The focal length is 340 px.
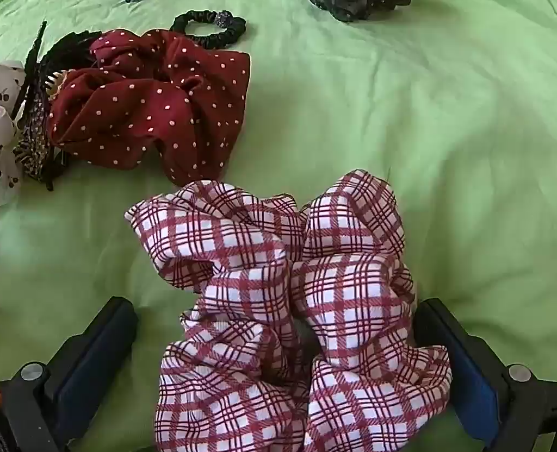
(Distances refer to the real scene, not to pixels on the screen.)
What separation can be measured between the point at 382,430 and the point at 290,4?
26.9 cm

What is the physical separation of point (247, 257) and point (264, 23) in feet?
0.632

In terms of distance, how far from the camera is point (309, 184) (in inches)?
4.90

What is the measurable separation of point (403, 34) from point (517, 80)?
8.7 cm

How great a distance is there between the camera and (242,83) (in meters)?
0.132

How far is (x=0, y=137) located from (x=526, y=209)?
0.743 ft

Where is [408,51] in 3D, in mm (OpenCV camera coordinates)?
(83, -108, 178)

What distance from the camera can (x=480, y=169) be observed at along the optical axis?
124 millimetres

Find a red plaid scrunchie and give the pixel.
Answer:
(281, 319)

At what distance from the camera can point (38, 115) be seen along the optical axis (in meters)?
0.114

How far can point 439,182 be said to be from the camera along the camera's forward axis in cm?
12.0

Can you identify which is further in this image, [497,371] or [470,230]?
[470,230]

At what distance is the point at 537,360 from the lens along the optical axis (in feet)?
0.264

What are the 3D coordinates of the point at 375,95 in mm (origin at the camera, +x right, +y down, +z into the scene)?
(48, -64, 151)

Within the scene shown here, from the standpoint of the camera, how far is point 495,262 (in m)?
0.102

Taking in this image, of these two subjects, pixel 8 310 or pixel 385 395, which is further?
pixel 8 310

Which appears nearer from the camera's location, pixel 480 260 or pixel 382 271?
pixel 382 271

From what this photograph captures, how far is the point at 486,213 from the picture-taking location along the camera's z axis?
11.2cm

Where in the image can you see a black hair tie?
(210,28)
